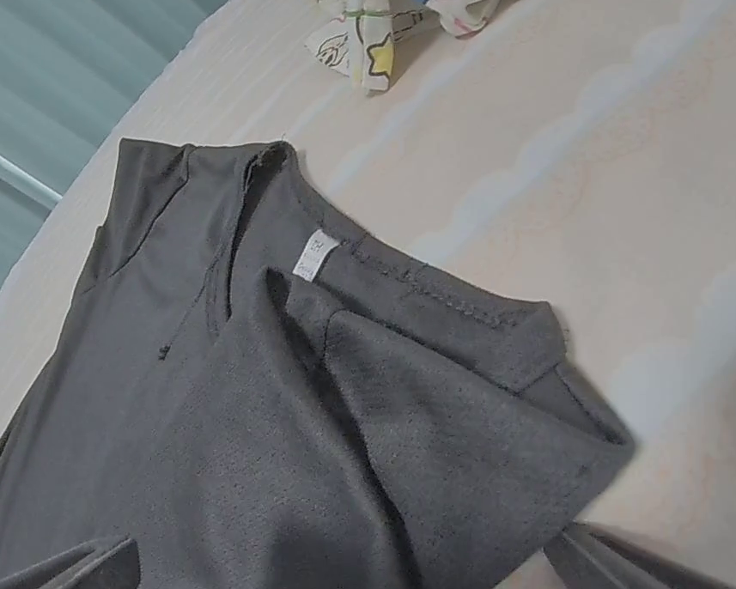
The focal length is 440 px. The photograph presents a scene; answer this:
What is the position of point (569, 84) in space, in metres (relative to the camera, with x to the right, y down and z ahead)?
(0.072, -0.074, 0.143)

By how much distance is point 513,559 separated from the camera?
8.1 cm

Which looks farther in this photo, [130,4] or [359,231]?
[130,4]

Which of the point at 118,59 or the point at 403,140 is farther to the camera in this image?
the point at 118,59

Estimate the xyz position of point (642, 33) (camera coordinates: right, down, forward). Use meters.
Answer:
(0.099, -0.093, 0.134)

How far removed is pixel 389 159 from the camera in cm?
18.2

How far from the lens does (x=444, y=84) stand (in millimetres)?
188

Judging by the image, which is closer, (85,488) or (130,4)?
(85,488)

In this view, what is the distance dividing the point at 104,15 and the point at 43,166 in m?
0.57

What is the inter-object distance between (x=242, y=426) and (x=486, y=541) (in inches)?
3.48

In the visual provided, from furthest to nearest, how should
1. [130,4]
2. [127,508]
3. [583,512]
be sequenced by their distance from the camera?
[130,4]
[127,508]
[583,512]

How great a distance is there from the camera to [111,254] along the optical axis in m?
0.33

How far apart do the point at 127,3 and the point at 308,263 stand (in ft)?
4.94

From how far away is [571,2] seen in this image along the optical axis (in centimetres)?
16.5

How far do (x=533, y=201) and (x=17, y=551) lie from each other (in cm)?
35.5

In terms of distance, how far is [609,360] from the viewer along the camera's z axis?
0.09 meters

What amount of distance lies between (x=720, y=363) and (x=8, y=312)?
110.3 cm

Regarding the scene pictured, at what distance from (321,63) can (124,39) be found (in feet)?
4.41

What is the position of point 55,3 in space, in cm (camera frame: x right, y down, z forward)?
(-94.1, -92.0, 104.1)

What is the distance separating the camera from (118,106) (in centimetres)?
131.6

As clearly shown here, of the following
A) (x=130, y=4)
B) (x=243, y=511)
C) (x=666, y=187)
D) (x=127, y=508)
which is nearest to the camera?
(x=666, y=187)

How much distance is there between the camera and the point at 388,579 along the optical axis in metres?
0.09

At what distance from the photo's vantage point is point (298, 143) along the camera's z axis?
24.2 centimetres
